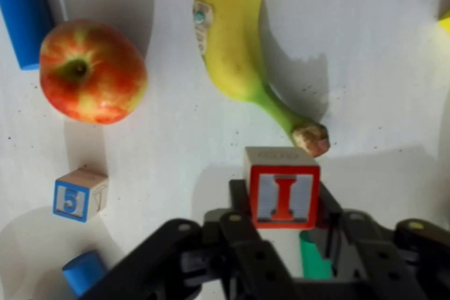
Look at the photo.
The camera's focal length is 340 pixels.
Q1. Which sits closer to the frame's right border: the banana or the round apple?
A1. the banana

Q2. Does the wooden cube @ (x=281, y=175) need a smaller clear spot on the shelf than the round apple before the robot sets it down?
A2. yes

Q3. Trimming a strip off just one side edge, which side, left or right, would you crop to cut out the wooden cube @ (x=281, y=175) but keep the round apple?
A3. right

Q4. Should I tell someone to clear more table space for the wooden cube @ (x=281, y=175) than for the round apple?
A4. no

